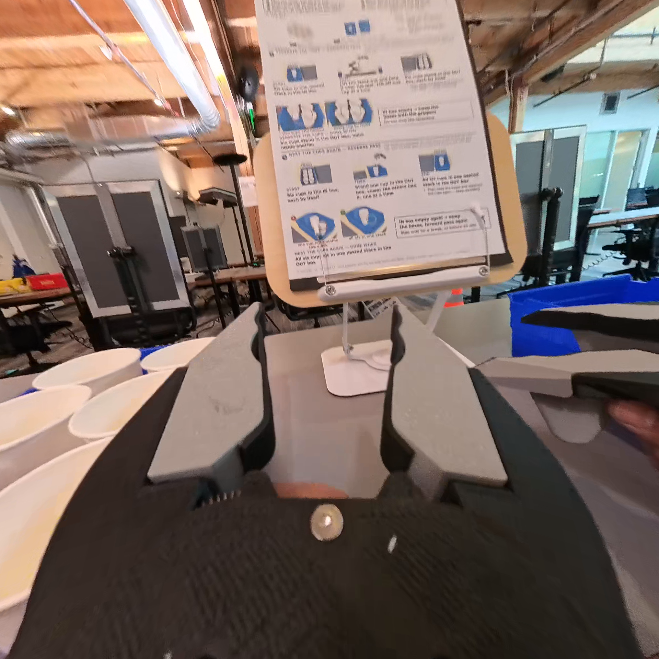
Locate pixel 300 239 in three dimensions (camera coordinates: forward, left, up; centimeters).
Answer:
(35.2, 3.6, 11.4)

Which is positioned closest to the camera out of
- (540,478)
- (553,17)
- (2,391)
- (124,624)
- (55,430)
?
(124,624)

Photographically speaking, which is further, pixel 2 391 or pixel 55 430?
pixel 2 391

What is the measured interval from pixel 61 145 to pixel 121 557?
21.950ft

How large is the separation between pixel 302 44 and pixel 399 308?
0.46 m

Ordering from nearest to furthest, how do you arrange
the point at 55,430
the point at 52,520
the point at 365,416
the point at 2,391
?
1. the point at 52,520
2. the point at 55,430
3. the point at 365,416
4. the point at 2,391

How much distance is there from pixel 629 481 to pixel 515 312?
0.753 feet

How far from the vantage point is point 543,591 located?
0.04 metres

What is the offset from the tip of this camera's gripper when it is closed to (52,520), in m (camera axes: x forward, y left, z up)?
(0.002, 0.154, -0.121)

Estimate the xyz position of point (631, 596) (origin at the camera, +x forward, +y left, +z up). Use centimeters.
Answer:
(16.0, -17.5, -15.5)

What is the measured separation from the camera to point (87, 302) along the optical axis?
69.8cm

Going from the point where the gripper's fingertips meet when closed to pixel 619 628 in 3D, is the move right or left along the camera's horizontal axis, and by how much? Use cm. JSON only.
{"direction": "right", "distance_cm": 4.4}

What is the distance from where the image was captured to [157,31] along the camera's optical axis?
7.546 feet

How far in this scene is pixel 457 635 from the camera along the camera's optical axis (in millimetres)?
38

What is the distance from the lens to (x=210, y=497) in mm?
63

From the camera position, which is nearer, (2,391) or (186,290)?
(2,391)

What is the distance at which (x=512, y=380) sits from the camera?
179 mm

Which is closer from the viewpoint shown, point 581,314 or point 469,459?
point 469,459

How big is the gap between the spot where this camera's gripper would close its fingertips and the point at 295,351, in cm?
40.4

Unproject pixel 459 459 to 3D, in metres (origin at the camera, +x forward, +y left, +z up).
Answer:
(0.064, -0.030, -0.030)

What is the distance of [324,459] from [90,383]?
0.771 feet

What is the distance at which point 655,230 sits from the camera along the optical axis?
2637 millimetres

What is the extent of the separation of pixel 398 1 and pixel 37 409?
2.141ft

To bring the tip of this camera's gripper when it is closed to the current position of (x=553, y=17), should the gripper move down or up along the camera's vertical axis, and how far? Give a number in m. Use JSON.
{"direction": "up", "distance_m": 4.272}

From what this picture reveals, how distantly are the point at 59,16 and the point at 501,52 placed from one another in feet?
19.30

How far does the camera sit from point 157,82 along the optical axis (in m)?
3.96

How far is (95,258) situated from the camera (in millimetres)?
669
